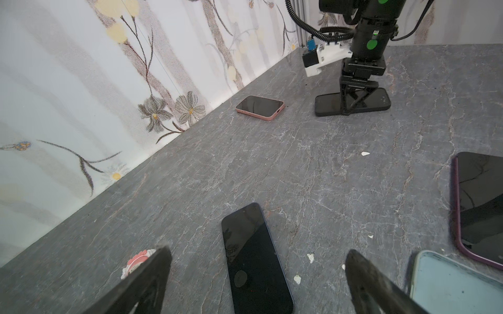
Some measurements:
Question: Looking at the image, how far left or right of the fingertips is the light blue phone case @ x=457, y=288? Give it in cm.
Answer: About 19.7 cm to the right.

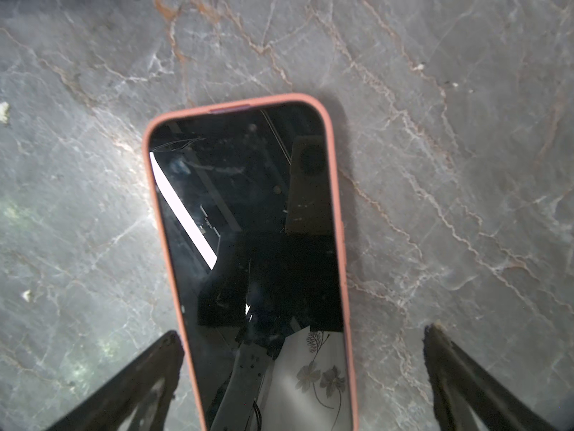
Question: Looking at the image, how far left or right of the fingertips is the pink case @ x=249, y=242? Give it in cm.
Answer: About 2.1 cm to the left.

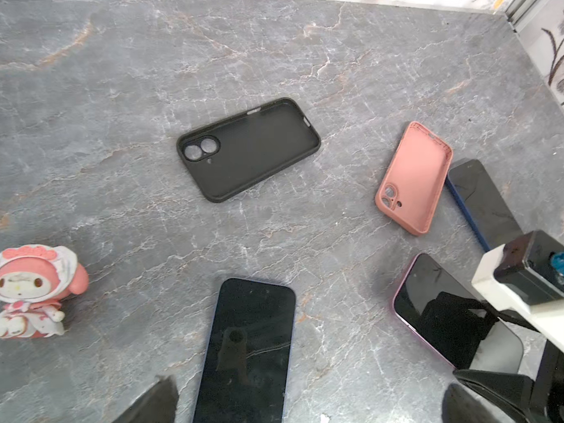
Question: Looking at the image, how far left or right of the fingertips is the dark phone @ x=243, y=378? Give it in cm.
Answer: About 5.3 cm to the left.

